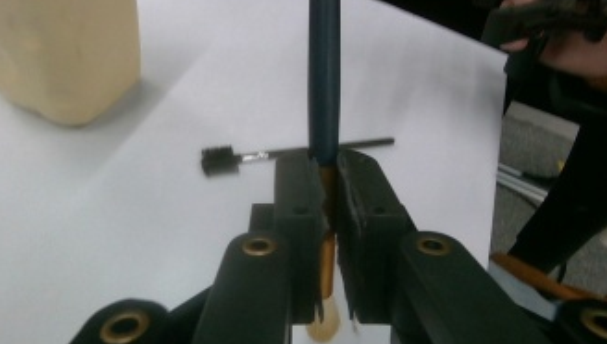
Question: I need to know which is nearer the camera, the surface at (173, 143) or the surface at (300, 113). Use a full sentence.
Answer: In this photo, of the surface at (173, 143) and the surface at (300, 113), the one closer to the camera is the surface at (173, 143).

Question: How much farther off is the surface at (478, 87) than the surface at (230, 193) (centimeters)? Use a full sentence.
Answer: The extra depth of the surface at (478, 87) over the surface at (230, 193) is 15.2 cm.

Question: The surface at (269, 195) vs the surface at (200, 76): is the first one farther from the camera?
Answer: No

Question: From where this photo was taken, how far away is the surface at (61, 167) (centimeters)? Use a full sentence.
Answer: In camera coordinates, the surface at (61, 167) has a depth of 25.8 cm.

